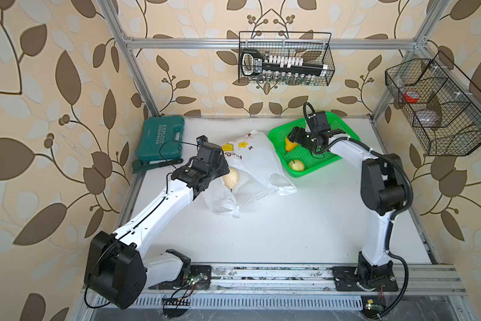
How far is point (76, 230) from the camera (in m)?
0.72
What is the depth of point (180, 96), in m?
1.18
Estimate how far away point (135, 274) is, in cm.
41.4
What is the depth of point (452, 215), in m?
0.80
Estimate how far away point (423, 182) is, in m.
0.93
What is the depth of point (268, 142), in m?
0.95
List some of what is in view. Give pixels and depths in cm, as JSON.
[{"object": "red tape roll", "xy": [412, 97], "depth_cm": 83.1}, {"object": "aluminium base rail", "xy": [427, 287], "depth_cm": 74.6}, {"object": "clear plastic piece in basket", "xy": [422, 118], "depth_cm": 73.7}, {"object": "green plastic tool case", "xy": [161, 139], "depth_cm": 108.2}]
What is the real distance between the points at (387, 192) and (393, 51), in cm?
72.4
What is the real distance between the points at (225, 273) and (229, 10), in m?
0.94
